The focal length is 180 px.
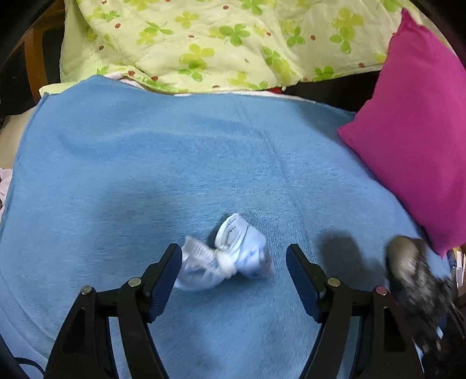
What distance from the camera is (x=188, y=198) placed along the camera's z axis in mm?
177

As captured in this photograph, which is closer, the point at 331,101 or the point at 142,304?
the point at 142,304

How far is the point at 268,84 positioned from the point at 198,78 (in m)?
0.213

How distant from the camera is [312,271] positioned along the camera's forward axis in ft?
0.265

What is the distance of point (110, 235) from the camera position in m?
0.144

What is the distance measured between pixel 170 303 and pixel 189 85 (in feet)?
1.537

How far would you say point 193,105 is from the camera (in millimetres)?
298

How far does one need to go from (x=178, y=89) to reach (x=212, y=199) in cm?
33.9

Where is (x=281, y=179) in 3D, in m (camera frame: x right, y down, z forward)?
(0.056, -0.025, 0.203)

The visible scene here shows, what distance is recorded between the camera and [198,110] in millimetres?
286

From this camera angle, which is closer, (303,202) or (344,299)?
(344,299)

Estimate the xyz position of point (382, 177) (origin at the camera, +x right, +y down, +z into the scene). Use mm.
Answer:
(265, -41, 230)

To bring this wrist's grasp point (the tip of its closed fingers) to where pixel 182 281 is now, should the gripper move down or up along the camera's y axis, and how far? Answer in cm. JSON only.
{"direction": "down", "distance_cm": 2.3}

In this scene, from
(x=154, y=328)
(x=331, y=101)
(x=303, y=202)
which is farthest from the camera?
(x=331, y=101)

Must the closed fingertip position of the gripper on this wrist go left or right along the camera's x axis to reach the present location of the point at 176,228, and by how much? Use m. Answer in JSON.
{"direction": "left", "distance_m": 0.052}

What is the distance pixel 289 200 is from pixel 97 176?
238 millimetres

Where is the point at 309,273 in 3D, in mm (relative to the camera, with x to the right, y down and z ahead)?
(40, 37, 80)

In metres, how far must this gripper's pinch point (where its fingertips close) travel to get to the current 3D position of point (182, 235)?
0.050

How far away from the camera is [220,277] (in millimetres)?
119

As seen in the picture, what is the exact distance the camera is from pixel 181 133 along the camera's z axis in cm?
23.4

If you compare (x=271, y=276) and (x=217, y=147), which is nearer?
(x=271, y=276)

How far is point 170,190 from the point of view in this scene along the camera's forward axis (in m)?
0.180

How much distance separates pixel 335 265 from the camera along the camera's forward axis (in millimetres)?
146

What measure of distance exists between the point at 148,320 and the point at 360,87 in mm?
653

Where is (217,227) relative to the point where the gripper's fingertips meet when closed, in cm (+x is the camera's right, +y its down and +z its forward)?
(-1.4, -1.0, 3.0)

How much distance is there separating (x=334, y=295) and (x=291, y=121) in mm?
329

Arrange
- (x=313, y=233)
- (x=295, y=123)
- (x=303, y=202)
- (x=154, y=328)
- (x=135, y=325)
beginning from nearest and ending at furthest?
(x=135, y=325), (x=154, y=328), (x=313, y=233), (x=303, y=202), (x=295, y=123)
